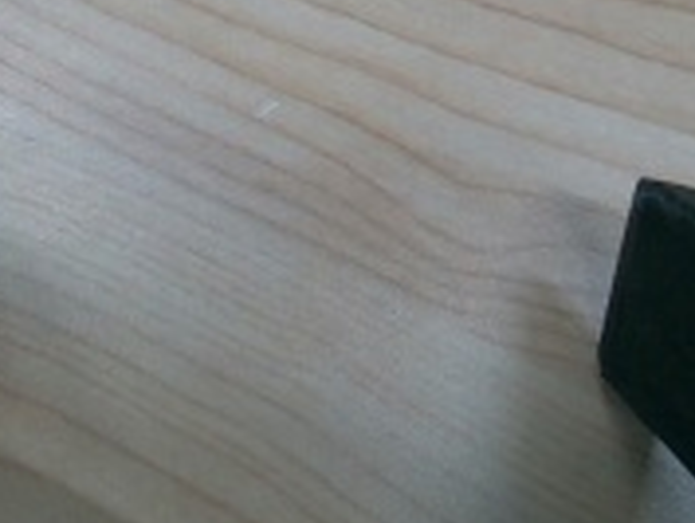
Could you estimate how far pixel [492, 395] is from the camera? roughly 0.104 m
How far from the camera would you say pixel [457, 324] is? roughly 0.107 m
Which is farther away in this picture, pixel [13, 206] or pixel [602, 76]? pixel [602, 76]
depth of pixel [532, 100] roughly 0.122 m
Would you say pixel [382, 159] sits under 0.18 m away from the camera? yes
